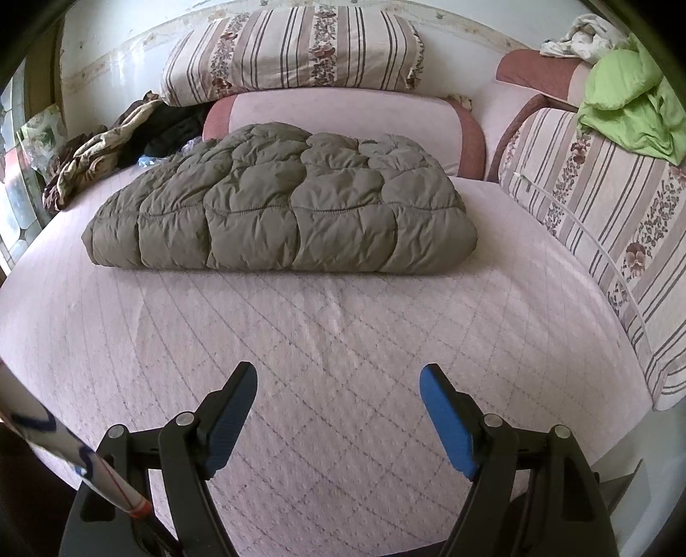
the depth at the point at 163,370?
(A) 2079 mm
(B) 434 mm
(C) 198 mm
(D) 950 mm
C
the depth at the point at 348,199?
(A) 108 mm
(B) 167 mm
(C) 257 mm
C
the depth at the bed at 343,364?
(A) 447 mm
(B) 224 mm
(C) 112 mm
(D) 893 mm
B
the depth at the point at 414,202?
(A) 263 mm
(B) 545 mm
A
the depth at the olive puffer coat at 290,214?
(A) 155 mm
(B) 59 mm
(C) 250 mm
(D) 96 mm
C
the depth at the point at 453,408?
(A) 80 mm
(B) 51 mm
A
